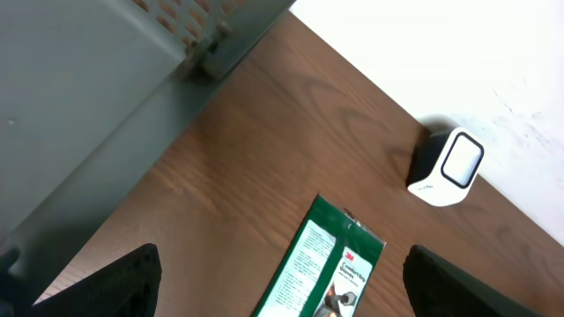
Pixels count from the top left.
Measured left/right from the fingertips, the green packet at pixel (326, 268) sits 6.1 cm right.
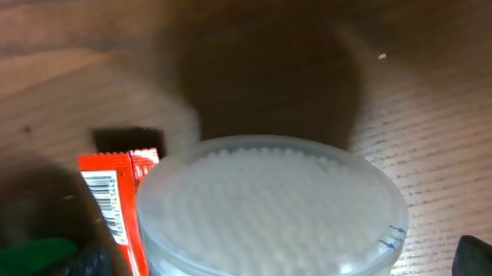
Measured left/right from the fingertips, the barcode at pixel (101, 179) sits 7.2 cm left.
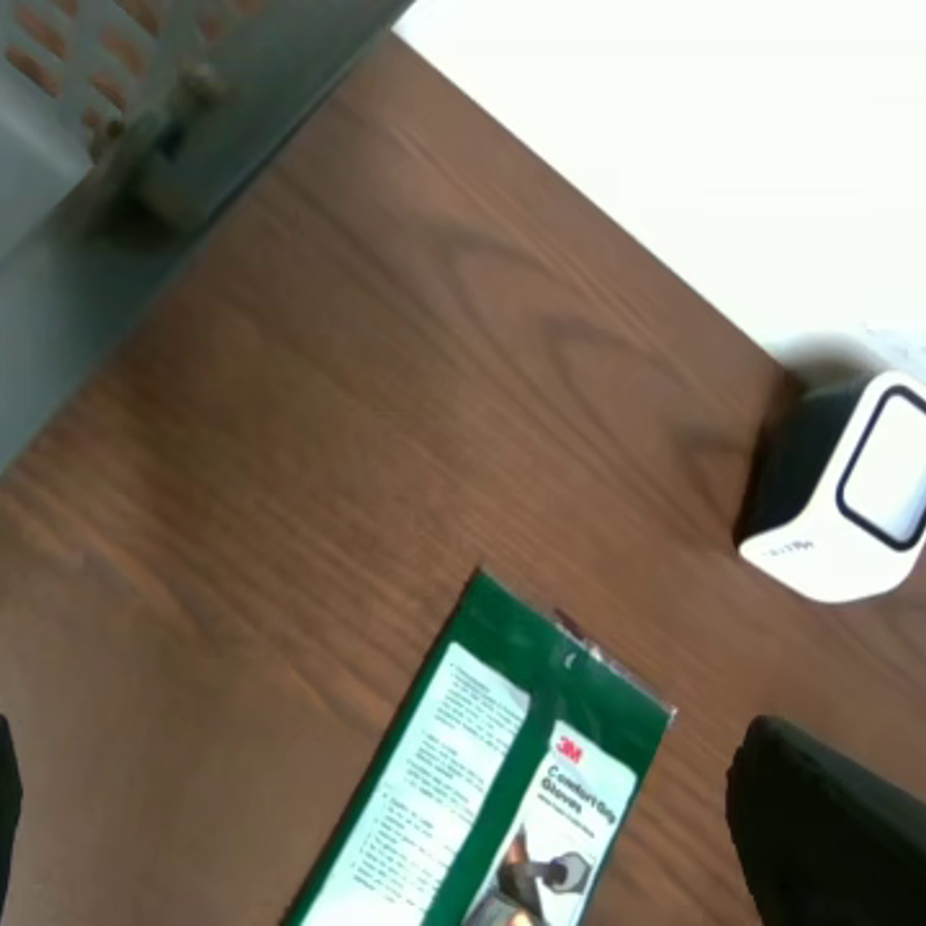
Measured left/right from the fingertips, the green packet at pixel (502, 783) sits 6.1 cm right.
